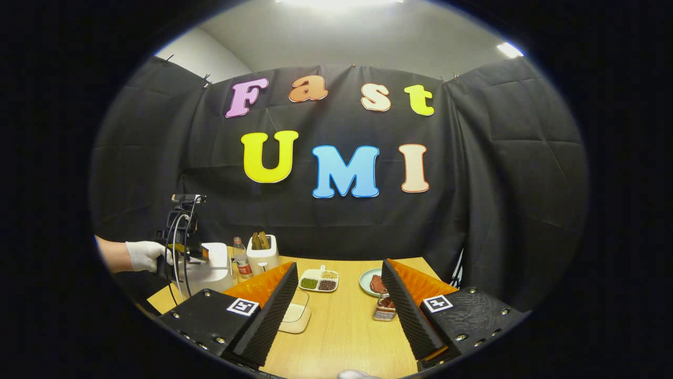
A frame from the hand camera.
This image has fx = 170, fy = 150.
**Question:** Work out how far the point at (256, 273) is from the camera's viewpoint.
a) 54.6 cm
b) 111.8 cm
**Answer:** a

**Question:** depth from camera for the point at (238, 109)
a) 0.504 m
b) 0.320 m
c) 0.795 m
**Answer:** c

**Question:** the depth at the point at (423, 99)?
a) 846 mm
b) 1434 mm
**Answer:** a

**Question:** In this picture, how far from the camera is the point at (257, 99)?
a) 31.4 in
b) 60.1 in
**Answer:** a

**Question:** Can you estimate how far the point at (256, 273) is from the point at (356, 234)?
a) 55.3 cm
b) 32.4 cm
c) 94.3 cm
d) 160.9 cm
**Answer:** a

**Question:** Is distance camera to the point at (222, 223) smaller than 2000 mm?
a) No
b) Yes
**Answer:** b

